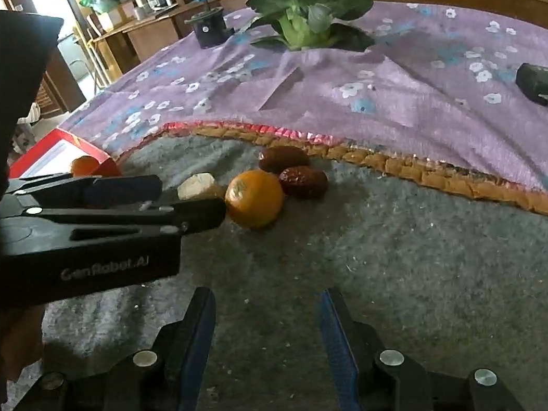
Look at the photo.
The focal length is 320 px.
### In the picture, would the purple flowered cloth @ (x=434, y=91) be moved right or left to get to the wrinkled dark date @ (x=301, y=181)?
left

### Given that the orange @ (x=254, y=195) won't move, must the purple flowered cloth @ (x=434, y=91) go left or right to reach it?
left

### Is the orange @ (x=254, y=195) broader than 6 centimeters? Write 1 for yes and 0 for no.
0

